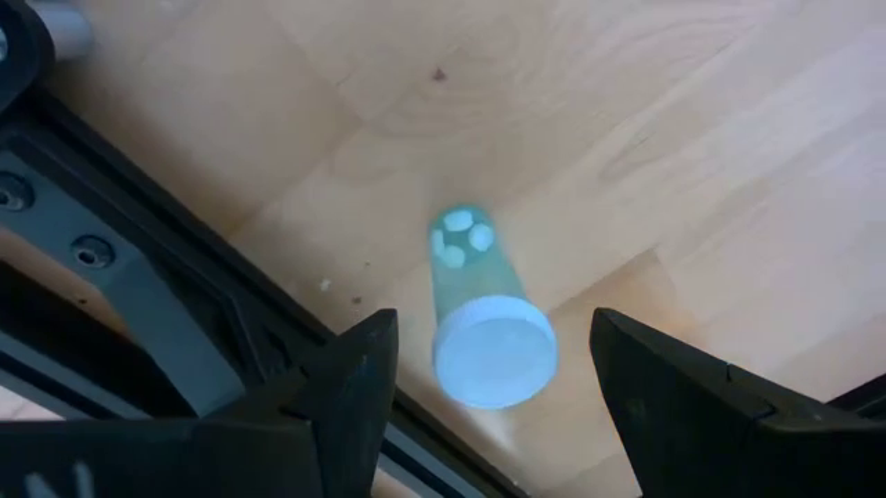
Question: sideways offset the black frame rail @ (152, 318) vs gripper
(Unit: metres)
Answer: 0.083 metres to the left.

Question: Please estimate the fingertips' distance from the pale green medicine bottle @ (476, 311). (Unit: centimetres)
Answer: 1.8 centimetres.

